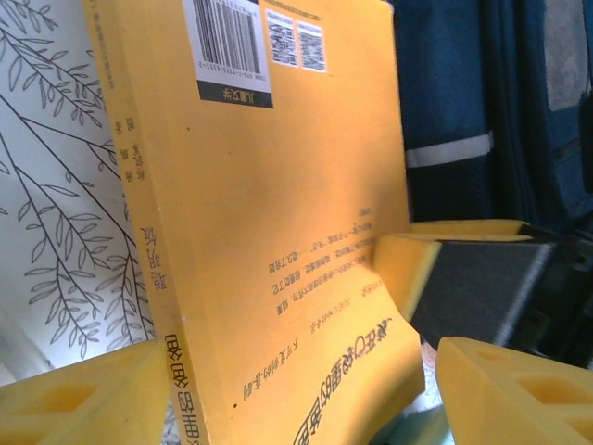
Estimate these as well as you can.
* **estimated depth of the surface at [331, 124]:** 148 mm
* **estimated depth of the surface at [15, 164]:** 98 mm
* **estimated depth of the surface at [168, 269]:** 94 mm
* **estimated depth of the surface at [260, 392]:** 115 mm
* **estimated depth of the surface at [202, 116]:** 102 mm
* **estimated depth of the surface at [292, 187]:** 131 mm
